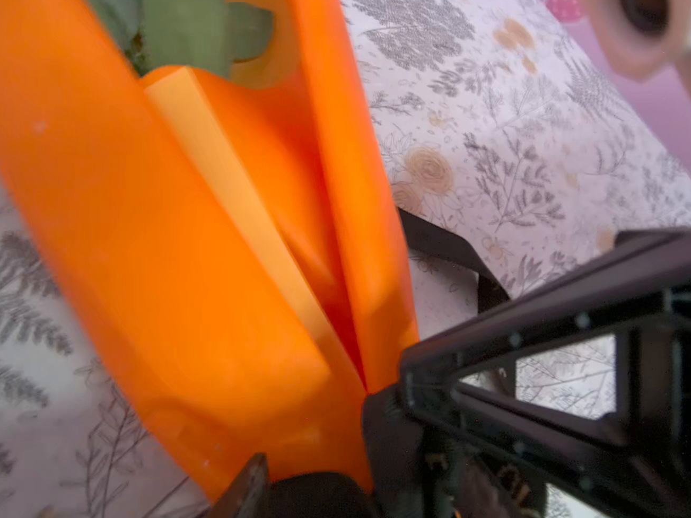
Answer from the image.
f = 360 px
(1) Checking: how far is the point at x=368, y=34 from my camera right now? Report lengths in cm.
Solution: 30.2 centimeters
(2) I want to know how far the point at x=674, y=303 is from the camera. Report lengths in cm.
Solution: 6.8 centimeters
(3) What's the depth to the point at x=82, y=63? Report lengths in cm.
Solution: 12.8 centimeters
(4) What's the 3D distance the point at x=674, y=303 to the point at x=82, y=63? Report lengths in cm.
Solution: 18.0 centimeters
(5) Of the point at x=687, y=204 and the point at x=87, y=509, which has the smaller depth?
Solution: The point at x=87, y=509
(6) Estimate depth: the point at x=49, y=479. Report lengths in cm.
Solution: 12.5 centimeters
(7) depth from camera for the point at x=193, y=205
Report lengths in cm.
Solution: 12.4 centimeters
